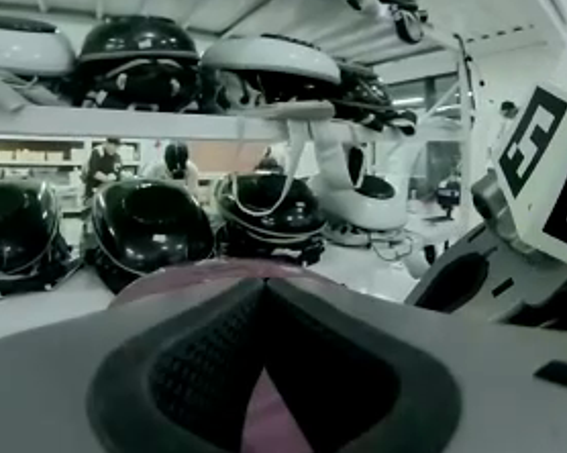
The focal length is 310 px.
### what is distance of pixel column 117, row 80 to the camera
Around 19.0 in.

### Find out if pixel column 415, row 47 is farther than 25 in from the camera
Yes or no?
Yes.

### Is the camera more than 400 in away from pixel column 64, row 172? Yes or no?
No.

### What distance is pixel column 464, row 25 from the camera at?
Around 118.3 in.

